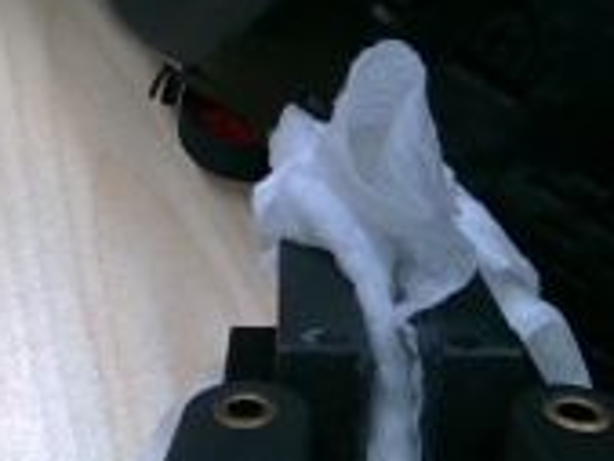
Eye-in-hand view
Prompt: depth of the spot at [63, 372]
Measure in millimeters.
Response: The spot at [63, 372] sits about 121 millimeters away.

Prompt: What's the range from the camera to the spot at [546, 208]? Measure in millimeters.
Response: Somewhere near 87 millimeters.

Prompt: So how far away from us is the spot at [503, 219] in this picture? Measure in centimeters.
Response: I'd say 9.1 centimeters.

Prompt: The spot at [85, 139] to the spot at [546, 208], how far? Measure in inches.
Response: They're about 3.5 inches apart.

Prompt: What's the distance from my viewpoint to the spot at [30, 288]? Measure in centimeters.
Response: That's 12.8 centimeters.

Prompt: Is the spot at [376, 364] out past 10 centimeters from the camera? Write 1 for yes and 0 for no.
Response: 0

